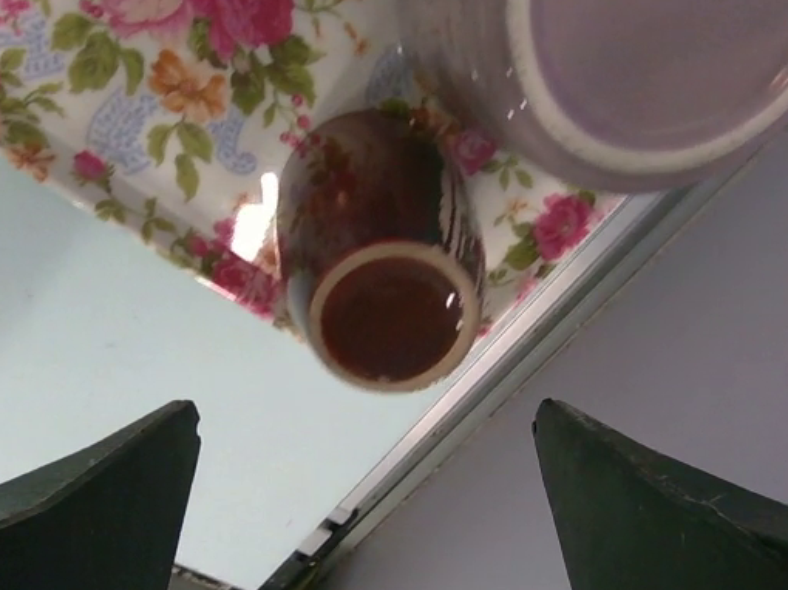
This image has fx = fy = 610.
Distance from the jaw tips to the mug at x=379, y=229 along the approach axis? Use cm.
around 2.9 cm
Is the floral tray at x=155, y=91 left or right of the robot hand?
left
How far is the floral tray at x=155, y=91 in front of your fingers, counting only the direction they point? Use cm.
around 10.5 cm
